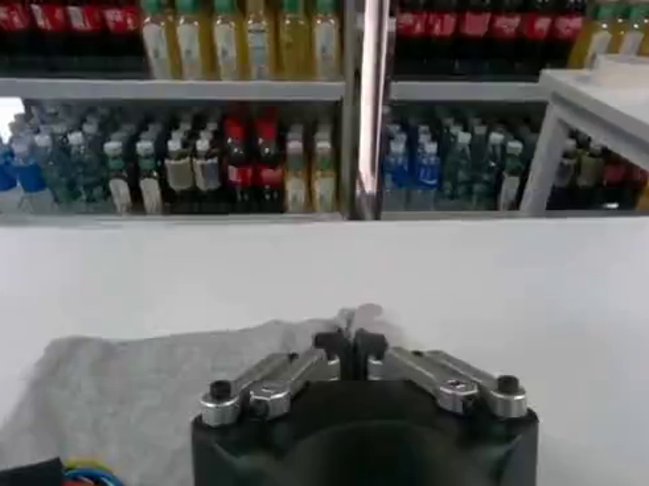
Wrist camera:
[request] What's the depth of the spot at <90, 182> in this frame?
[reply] roughly 41.4 inches
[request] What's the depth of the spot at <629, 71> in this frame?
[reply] roughly 28.2 inches
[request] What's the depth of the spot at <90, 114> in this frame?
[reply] roughly 41.0 inches
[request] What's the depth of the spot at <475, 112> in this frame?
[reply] roughly 41.8 inches
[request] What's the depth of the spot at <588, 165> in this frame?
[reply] roughly 42.1 inches
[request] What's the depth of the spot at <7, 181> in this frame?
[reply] roughly 40.7 inches
